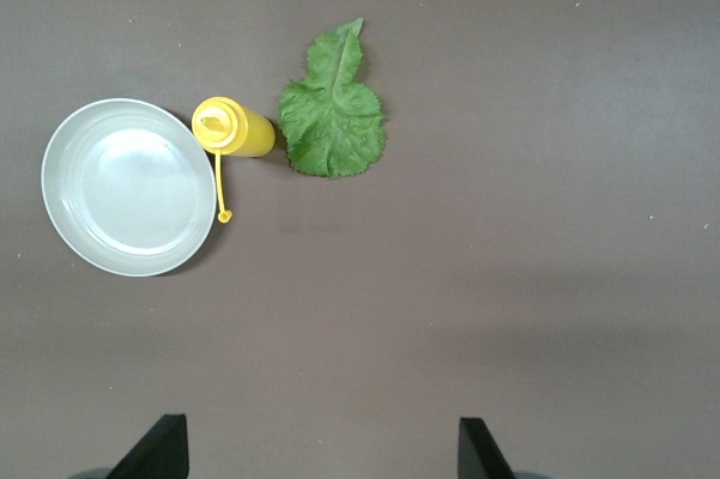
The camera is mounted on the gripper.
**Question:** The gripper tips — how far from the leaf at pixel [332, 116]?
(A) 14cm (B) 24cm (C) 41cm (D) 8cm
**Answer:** C

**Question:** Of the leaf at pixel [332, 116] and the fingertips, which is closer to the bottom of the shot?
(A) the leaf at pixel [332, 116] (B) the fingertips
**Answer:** B

